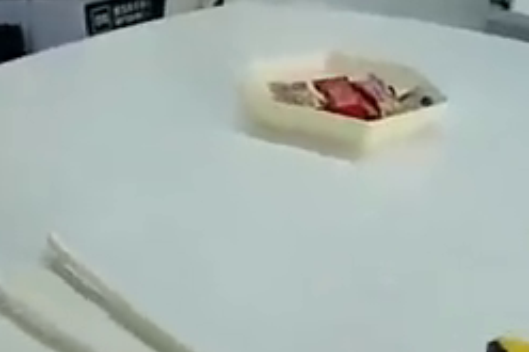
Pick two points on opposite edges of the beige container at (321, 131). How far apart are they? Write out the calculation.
Physical span ~ 19.8 cm
Opposite edges: (241, 86), (434, 121)
Apparent span = sqrt((434 - 241)**2 + (121 - 86)**2) = 196 px
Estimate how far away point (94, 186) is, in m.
0.336
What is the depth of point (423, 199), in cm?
31.4
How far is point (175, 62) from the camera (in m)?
0.635
